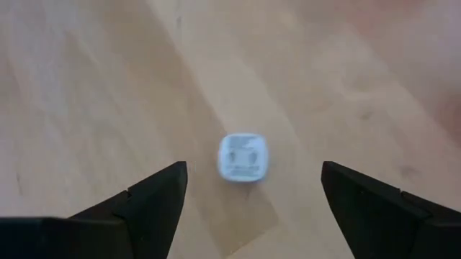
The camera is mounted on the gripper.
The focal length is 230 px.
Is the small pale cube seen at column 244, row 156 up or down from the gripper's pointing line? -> down
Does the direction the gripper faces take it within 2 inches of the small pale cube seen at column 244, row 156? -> yes
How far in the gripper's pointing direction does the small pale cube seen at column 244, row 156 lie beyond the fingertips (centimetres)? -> around 5.8 centimetres
